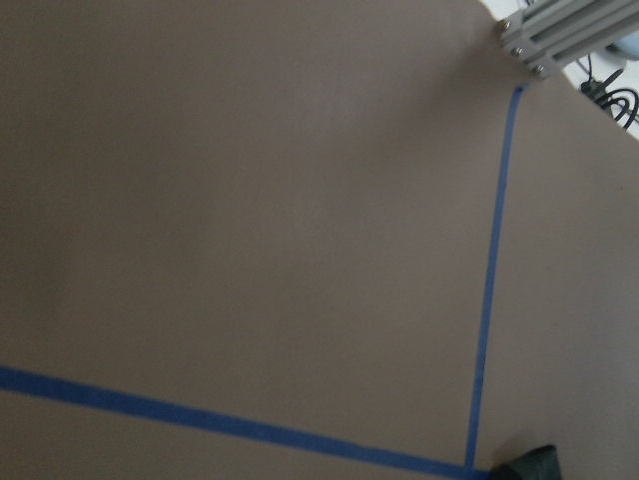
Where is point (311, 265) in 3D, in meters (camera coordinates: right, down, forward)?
(-0.006, 0.015, 0.297)

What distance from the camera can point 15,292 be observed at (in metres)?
0.22

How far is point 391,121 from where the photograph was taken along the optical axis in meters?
0.35

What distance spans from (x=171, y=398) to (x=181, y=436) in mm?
20

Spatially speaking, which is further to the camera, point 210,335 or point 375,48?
point 375,48

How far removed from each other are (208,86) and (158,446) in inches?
8.04

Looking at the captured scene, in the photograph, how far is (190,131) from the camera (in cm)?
27.2

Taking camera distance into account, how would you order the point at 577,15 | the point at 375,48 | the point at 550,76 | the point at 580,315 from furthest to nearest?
the point at 550,76, the point at 580,315, the point at 577,15, the point at 375,48

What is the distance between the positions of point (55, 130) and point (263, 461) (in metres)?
0.21

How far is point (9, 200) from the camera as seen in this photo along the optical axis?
0.22 m

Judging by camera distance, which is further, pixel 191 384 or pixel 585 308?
pixel 585 308

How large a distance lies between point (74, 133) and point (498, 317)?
0.32 metres

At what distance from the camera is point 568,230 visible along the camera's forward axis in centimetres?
44.5

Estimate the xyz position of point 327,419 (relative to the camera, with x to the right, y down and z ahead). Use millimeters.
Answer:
(5, 107, 283)

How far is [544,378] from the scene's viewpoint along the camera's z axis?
0.39 m

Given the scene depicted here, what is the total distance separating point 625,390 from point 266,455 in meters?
0.37

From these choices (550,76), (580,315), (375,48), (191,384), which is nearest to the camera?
(191,384)

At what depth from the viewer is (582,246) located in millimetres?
452

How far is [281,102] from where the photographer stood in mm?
306

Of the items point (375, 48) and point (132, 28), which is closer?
point (132, 28)

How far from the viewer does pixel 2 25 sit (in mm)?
231

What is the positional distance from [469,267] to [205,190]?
0.21m

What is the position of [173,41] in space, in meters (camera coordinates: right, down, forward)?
(-0.087, -0.119, 0.275)
